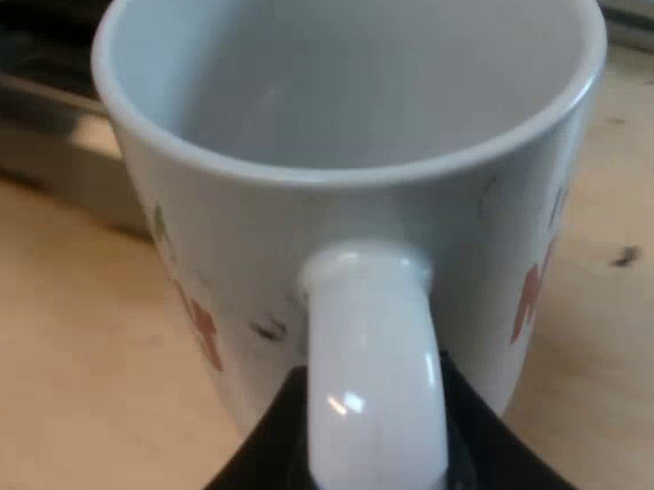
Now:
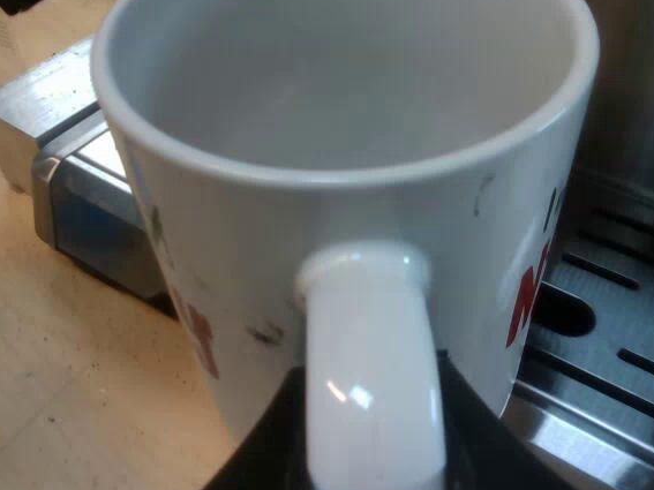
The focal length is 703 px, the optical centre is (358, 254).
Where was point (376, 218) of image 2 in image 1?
moved
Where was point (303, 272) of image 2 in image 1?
moved
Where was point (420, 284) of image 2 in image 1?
moved
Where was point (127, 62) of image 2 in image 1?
moved
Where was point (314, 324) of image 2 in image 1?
moved
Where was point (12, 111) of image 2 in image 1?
out of view
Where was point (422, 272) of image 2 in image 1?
moved
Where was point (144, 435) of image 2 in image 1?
out of view
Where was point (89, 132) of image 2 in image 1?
out of view
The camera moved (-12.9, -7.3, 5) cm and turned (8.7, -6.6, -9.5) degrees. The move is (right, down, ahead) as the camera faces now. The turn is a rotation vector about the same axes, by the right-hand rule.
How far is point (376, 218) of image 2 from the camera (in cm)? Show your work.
Match in image 1: it moved, so can't triangulate
Estimated depth ≈ 9.4 cm
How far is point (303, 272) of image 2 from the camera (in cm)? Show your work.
Match in image 1: it moved, so can't triangulate
Estimated depth ≈ 9.8 cm
